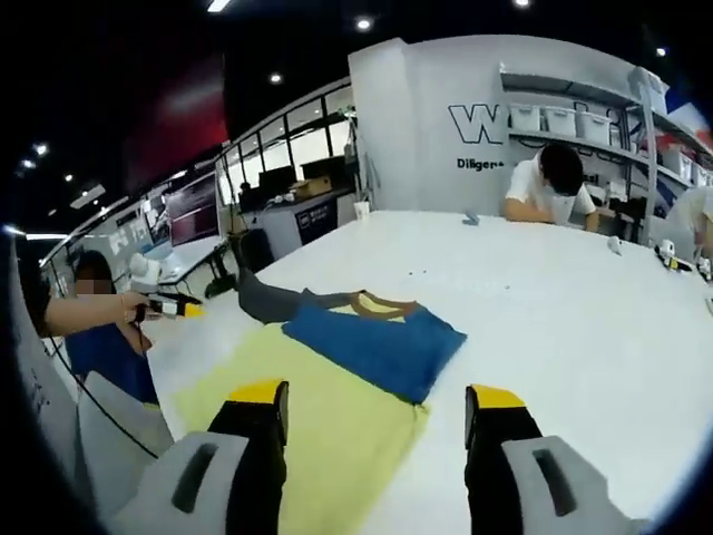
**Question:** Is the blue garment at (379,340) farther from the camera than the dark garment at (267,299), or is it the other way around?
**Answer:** The dark garment is the farther one.

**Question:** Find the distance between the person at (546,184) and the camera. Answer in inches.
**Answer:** 30.5 inches from the camera.

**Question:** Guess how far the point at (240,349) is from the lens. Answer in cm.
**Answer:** Looks like 39.4 centimetres.

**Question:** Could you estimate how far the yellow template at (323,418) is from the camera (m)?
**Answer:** Close to 0.261 metres.

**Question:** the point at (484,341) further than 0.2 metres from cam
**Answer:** yes

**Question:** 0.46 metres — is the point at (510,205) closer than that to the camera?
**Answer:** no

